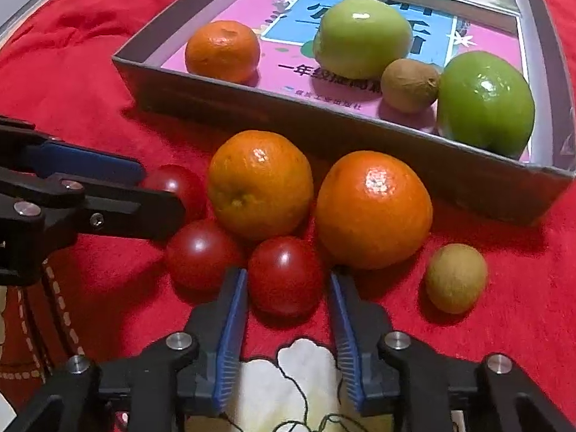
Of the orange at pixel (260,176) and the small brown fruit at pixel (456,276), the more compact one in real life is the small brown fruit.
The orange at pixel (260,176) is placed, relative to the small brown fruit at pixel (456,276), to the left in this shot.
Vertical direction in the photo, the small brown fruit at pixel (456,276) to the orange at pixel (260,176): up.
